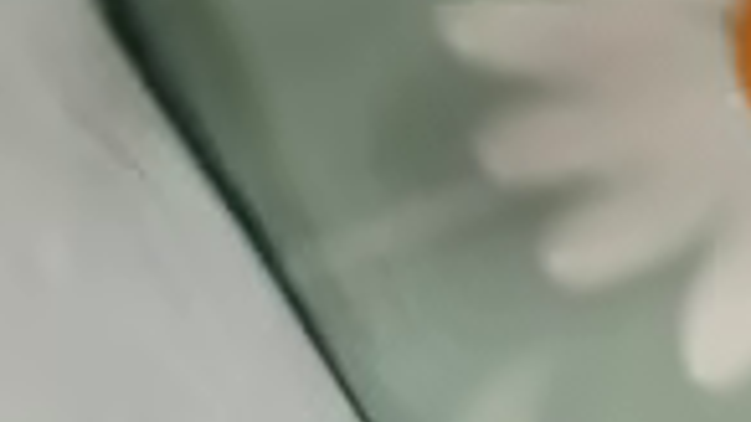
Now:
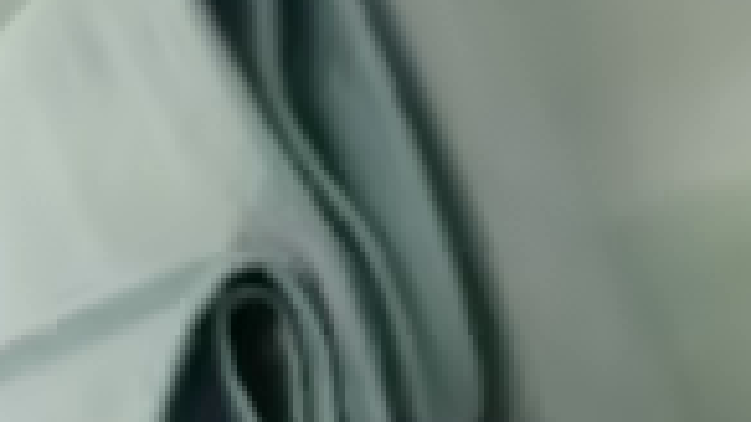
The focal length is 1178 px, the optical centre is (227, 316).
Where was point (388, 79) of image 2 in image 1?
out of view
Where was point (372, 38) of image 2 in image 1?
out of view
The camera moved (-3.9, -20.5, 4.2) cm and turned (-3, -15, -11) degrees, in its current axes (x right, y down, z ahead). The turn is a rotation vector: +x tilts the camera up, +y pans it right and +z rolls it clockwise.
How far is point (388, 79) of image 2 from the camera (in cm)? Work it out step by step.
In image 1: out of view, so can't triangulate
Depth ~ 14.7 cm
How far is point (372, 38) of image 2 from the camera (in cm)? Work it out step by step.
In image 1: out of view, so can't triangulate
Depth ~ 14.6 cm
